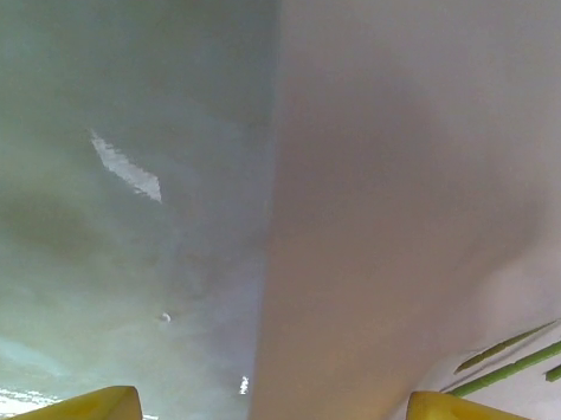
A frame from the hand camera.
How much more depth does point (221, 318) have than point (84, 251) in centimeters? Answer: 3.5cm
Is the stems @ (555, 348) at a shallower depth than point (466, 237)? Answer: no
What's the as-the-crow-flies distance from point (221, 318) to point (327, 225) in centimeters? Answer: 4.5cm
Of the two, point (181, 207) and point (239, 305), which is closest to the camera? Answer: point (181, 207)
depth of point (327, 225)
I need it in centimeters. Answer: 12.5cm
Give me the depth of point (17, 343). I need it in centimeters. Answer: 12.0cm
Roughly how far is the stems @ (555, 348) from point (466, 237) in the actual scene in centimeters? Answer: 11.5cm
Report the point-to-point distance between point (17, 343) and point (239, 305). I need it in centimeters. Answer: 6.1cm
